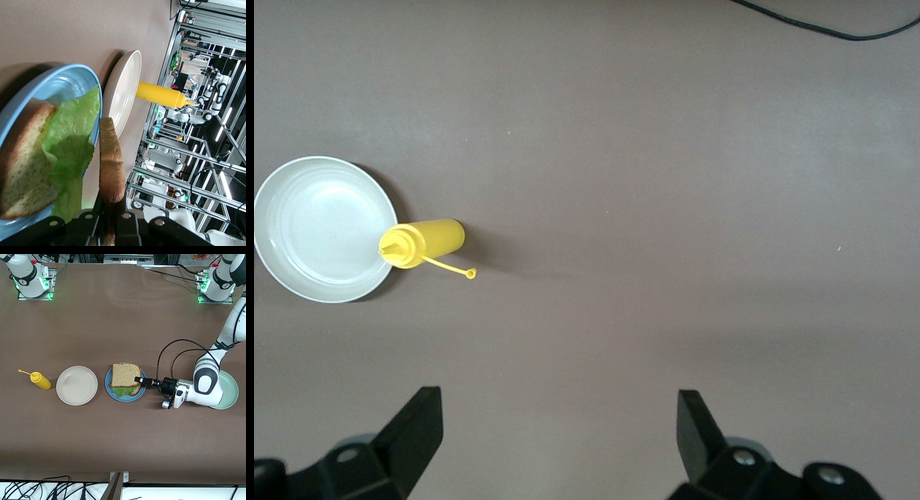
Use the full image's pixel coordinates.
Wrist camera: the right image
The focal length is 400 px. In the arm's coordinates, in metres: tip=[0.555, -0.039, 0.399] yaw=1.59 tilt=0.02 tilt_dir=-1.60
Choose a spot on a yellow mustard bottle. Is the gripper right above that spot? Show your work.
Yellow mustard bottle: pixel (426, 240)
Going straight down, the gripper lands at: (585, 262)
Gap right in the image ≈ -0.168 m
Gap up in the image ≈ 0.041 m
Image right, in the arm's axes = (cos(yaw), sin(yaw)) = (cos(1.59), sin(1.59)) = (-0.019, 1.000)
Image up, in the arm's axes = (-sin(yaw), cos(yaw)) = (-1.000, -0.019)
Move = gap right × image right + gap up × image up = -0.168 × (-0.019, 1.000) + 0.041 × (-1.000, -0.019) = (-0.038, -0.169) m
Goal = tip + move = (0.555, -0.039) + (-0.038, -0.169) = (0.517, -0.208) m
Length of the move = √((-0.038)² + (-0.169)²) = 0.173 m
Lined up (within 0.02 m)? 0.173 ≥ 0.02, so no
